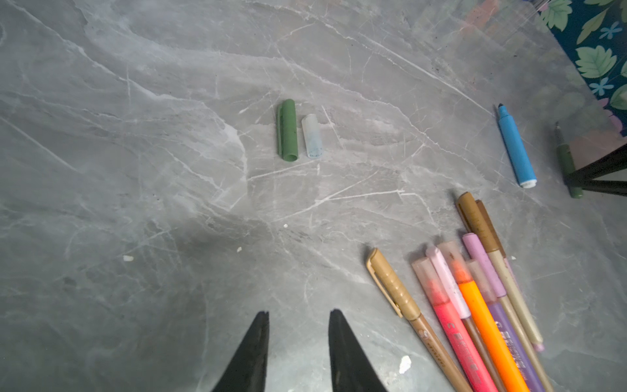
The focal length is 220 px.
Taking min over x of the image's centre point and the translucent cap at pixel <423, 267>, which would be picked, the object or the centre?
The centre.
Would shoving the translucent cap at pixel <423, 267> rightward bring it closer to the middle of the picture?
No.
